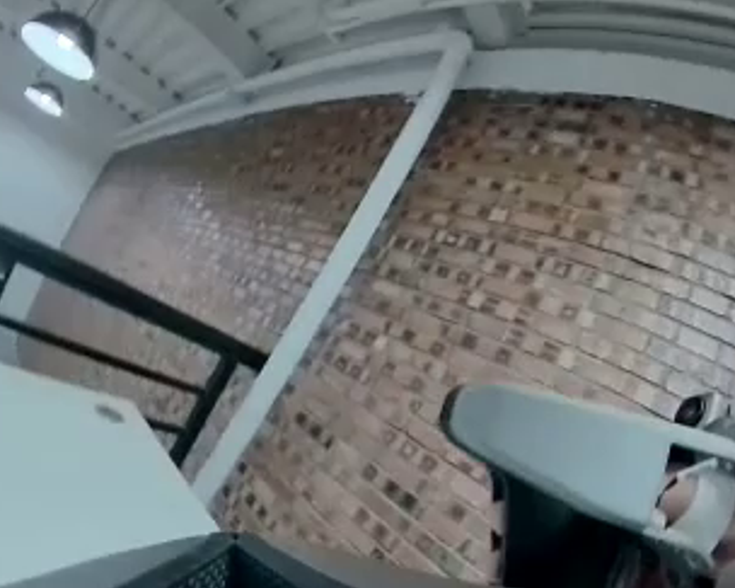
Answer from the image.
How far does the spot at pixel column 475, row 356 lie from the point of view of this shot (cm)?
111.0
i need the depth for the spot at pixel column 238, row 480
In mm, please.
1228
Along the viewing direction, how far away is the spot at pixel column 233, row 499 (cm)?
119.6
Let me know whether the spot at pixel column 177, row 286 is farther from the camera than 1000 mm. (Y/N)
Y.
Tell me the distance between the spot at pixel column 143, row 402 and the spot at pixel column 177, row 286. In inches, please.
29.8
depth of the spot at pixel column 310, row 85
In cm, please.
229.8
